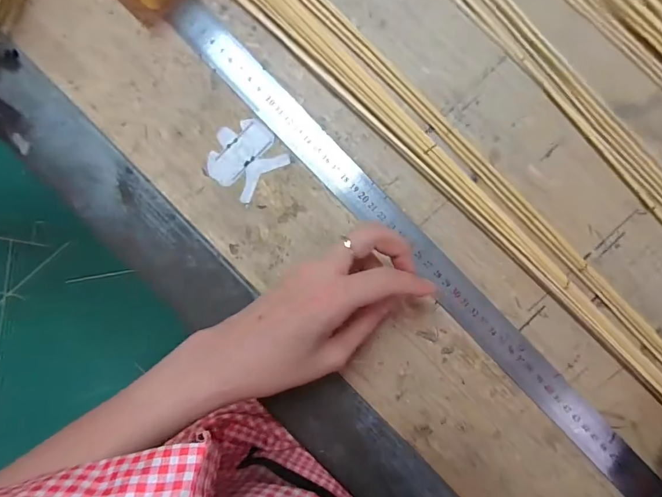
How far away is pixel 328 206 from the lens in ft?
1.052

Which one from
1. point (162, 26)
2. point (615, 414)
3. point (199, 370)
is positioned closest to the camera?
point (199, 370)

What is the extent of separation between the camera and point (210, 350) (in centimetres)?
26.1

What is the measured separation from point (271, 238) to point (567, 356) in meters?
0.240

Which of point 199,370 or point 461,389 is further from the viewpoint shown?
point 461,389

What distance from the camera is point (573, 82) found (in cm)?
29.5

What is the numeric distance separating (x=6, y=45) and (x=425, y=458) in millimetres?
447

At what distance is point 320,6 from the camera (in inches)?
12.60

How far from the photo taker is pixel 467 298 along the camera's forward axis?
306 mm

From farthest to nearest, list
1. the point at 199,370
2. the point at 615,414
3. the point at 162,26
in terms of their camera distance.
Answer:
the point at 162,26 → the point at 615,414 → the point at 199,370

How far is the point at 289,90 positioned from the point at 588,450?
0.352m

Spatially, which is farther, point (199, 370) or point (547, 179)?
point (547, 179)

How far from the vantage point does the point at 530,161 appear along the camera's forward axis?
0.993 feet

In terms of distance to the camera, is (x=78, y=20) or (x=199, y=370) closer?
(x=199, y=370)

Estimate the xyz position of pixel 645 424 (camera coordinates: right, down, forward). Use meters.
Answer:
(0.236, 0.132, 0.291)

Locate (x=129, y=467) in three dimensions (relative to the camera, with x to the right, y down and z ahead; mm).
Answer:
(-109, 120, 233)

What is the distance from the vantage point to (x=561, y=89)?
297 millimetres

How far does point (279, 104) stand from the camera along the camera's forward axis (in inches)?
12.81

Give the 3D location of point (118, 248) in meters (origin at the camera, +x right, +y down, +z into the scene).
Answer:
(-0.165, 0.001, 0.342)

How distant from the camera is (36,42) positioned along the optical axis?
347mm

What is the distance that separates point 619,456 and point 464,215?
0.218 meters

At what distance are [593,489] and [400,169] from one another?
282mm

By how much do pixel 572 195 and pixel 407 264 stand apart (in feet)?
0.460
